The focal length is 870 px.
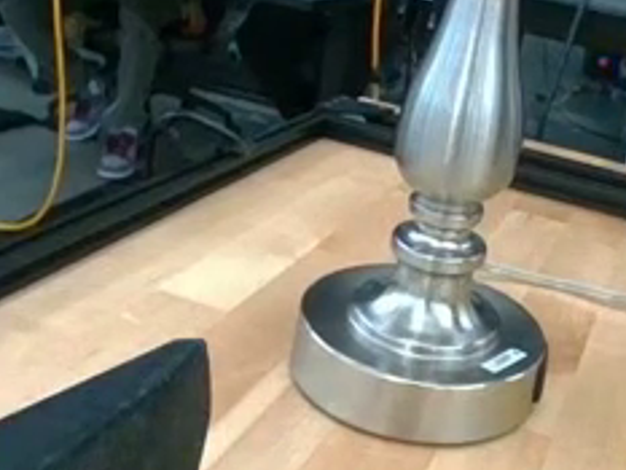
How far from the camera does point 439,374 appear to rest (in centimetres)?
40.9

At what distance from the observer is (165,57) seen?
109.29 inches

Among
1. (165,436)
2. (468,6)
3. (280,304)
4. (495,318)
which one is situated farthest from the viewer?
(280,304)

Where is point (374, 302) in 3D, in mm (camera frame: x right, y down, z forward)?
(33, 34, 443)

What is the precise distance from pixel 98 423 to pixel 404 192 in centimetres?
66.8

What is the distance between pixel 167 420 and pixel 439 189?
0.32 metres

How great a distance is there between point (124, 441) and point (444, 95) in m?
0.32

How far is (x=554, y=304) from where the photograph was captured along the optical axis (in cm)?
56.9

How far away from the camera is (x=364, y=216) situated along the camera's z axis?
682 mm

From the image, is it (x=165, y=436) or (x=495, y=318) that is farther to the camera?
(x=495, y=318)

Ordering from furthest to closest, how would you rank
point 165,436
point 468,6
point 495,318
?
point 495,318
point 468,6
point 165,436

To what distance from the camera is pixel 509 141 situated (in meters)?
0.40

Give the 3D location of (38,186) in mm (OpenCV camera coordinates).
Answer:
(-823, -149, 2829)

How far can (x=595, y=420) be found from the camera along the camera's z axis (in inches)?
17.45

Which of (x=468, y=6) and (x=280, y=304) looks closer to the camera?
(x=468, y=6)

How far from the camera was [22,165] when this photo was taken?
2.98 m

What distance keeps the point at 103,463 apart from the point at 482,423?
1.143 ft

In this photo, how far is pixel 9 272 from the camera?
504 mm

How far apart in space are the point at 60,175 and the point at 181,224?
2.35m

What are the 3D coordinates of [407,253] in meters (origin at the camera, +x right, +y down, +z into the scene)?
(0.048, 0.009, 0.428)

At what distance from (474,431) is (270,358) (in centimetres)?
11.7

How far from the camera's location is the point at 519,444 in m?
0.42
